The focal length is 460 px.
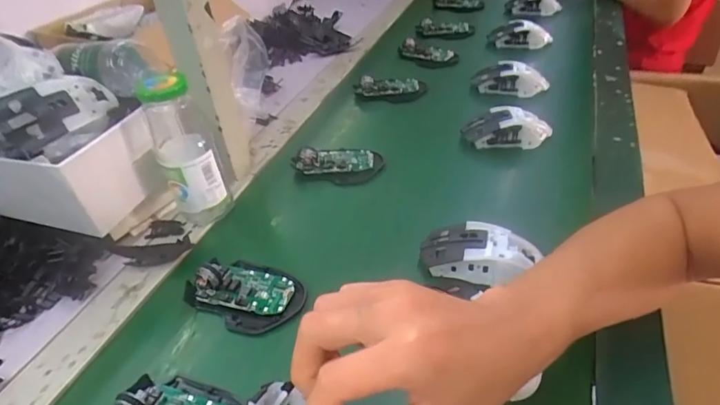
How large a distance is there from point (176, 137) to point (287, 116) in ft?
0.730

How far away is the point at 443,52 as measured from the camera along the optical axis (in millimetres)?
838

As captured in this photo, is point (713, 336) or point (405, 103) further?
point (405, 103)

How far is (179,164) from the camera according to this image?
467 mm

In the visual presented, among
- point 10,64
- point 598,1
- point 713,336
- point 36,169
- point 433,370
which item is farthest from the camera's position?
point 598,1

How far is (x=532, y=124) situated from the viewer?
599 millimetres

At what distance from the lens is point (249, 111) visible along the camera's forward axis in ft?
2.045

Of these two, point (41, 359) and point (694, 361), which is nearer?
point (41, 359)

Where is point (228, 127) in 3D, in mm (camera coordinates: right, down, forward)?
(-158, -90, 553)

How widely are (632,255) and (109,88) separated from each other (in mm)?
511

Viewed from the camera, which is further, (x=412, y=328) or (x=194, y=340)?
(x=194, y=340)

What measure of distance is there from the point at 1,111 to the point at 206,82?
0.591 ft

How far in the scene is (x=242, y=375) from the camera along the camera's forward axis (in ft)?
1.224

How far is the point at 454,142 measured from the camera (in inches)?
24.56

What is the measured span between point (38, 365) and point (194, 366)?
140mm

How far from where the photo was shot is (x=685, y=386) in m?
0.499

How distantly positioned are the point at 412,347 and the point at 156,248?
0.369 m

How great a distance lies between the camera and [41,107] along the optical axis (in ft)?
1.362

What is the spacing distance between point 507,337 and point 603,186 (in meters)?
0.440

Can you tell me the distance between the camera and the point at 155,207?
53.0cm

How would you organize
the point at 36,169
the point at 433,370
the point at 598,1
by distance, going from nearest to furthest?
the point at 433,370
the point at 36,169
the point at 598,1

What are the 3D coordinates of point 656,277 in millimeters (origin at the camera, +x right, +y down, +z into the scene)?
(211, 54, 326)

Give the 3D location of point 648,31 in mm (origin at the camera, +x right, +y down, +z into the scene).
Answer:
(649, -386, 1032)
